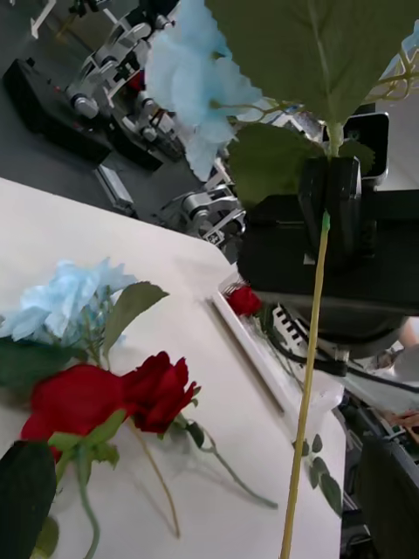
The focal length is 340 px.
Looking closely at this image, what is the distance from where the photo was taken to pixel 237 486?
45.6cm

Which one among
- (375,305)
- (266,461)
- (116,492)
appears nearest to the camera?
(375,305)

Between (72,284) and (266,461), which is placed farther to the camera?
(266,461)

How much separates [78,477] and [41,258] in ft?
0.89

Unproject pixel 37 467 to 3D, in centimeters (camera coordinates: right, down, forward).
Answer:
(-4.6, 5.1, 9.1)

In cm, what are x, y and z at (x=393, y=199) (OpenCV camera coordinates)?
(9.9, -4.3, 18.2)

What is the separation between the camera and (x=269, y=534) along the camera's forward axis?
0.45m

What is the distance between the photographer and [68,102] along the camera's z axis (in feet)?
8.69

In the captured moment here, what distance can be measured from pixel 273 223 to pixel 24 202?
41.3 cm

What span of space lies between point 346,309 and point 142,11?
284.0 centimetres

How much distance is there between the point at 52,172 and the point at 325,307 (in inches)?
94.95

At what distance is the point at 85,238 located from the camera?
551 millimetres

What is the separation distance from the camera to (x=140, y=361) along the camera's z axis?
46.5 cm

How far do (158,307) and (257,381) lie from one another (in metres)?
0.29

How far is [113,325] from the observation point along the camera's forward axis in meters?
0.36

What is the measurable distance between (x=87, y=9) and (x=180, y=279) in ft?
8.96

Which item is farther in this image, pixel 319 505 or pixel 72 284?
pixel 319 505

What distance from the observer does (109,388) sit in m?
0.29

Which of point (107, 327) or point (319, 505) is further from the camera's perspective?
point (319, 505)

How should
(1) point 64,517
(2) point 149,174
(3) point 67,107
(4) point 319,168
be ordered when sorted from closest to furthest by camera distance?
(4) point 319,168 → (1) point 64,517 → (3) point 67,107 → (2) point 149,174

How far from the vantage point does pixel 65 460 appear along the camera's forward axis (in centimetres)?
26.2

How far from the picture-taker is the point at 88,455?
0.27 metres

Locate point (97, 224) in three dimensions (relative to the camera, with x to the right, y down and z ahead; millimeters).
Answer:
(-197, -98, 612)
